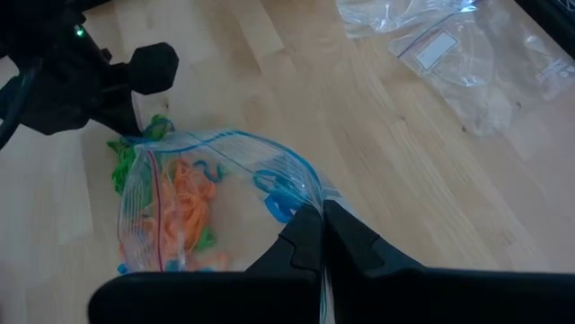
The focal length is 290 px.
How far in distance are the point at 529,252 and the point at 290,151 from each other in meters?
0.259

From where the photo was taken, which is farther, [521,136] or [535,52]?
[535,52]

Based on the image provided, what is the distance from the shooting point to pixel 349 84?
0.362 m

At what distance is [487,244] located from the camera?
283 millimetres

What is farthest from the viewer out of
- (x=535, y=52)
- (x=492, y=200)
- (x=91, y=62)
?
(x=535, y=52)

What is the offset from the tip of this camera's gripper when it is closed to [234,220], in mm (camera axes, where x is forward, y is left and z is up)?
(213, 72, -44)

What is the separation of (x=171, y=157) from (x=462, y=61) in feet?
1.202

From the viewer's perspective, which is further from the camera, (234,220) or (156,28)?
(156,28)

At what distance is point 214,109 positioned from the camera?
374mm

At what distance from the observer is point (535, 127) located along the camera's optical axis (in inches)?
12.48

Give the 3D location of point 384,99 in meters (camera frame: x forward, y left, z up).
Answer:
(0.350, -0.113, 0.076)

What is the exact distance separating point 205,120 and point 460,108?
0.306 metres

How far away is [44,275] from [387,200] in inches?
15.43

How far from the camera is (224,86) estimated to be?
0.385 meters

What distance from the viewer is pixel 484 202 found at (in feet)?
0.975

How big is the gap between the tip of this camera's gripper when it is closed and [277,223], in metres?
0.213

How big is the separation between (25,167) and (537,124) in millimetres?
625

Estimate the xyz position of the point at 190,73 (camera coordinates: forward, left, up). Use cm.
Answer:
(39.9, 13.7, 12.3)

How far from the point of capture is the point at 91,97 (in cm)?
26.7

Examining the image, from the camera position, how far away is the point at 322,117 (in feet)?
1.152

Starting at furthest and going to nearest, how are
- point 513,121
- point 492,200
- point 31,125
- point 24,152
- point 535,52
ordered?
1. point 24,152
2. point 535,52
3. point 513,121
4. point 492,200
5. point 31,125

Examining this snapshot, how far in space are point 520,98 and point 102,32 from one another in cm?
57.9

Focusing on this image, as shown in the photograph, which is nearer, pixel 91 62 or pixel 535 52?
pixel 91 62

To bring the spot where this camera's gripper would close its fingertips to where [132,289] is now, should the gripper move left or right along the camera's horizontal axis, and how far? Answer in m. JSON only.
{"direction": "left", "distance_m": 0.030}

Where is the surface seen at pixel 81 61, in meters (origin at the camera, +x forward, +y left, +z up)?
(0.265, 0.191, 0.093)

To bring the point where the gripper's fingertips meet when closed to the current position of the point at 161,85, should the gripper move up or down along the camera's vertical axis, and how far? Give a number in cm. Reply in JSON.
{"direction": "up", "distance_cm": 9.8}

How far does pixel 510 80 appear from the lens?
33.8cm
